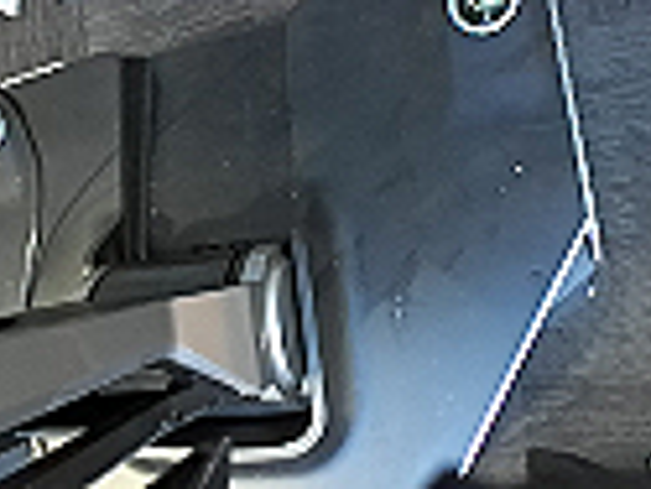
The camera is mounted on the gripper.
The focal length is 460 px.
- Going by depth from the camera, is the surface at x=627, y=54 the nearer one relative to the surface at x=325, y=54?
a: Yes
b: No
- b
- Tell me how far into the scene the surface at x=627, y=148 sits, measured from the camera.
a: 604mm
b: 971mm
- a
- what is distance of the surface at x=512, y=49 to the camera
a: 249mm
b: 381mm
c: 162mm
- b
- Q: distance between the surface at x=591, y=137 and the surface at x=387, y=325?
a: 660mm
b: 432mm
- b
